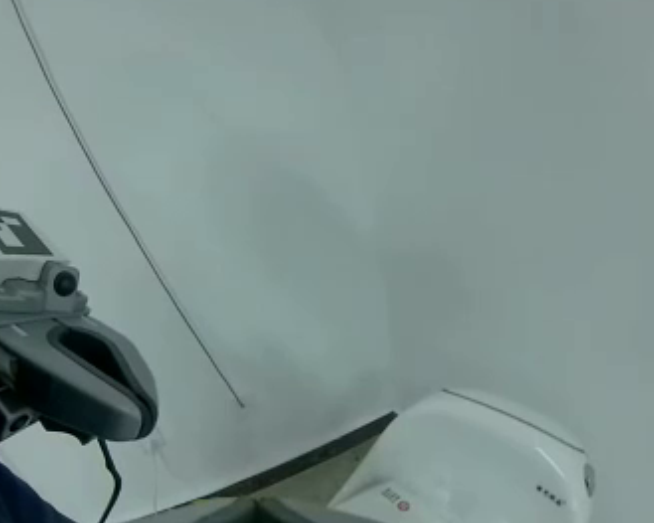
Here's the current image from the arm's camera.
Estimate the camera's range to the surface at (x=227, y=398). 0.868 metres or so.
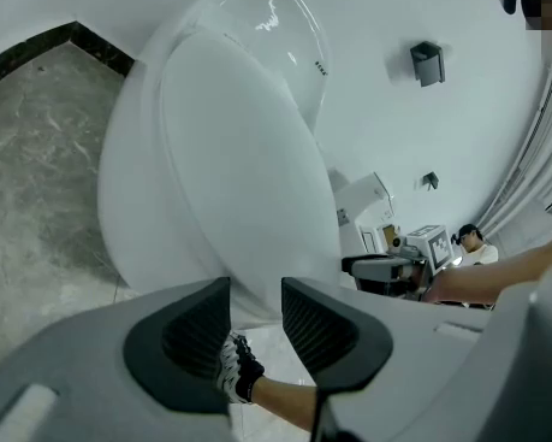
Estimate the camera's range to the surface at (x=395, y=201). 1.053 metres or so.
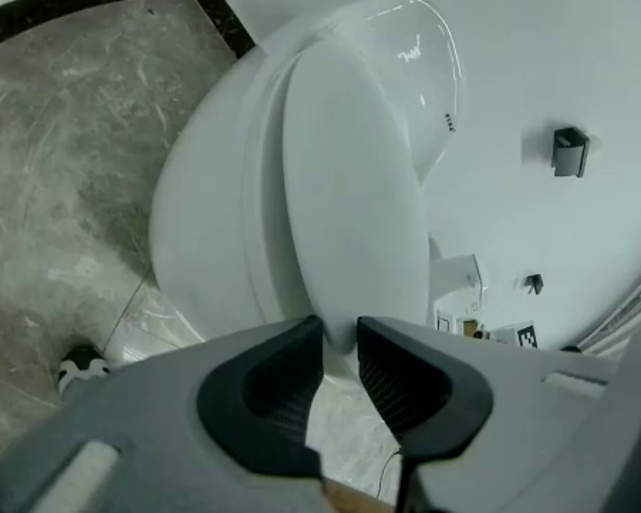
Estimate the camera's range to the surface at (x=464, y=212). 0.898 metres or so.
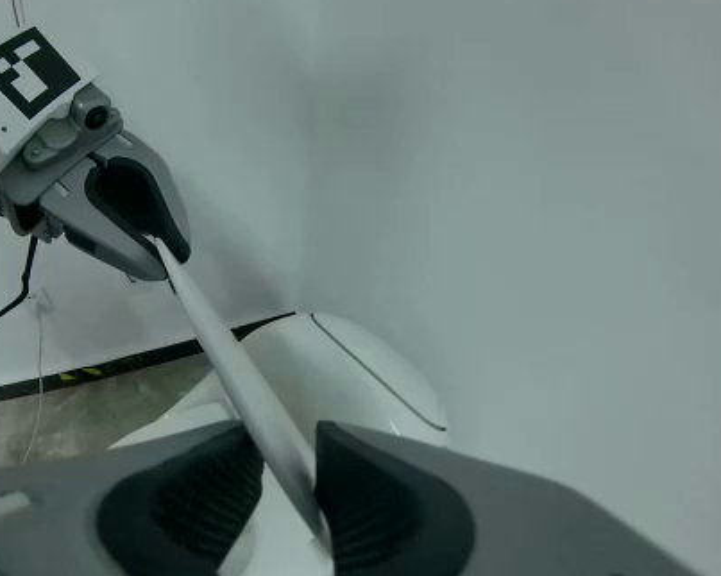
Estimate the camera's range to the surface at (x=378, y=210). 0.659 metres or so.
